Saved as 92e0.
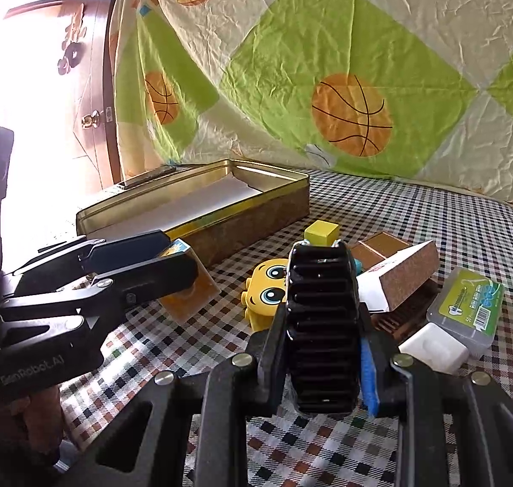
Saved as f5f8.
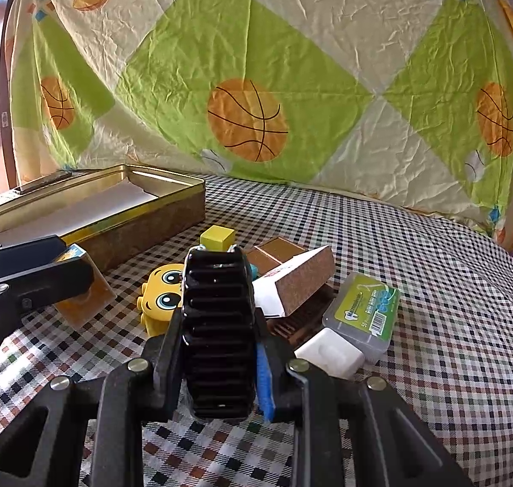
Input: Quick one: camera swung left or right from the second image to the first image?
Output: left
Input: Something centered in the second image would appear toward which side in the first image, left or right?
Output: right
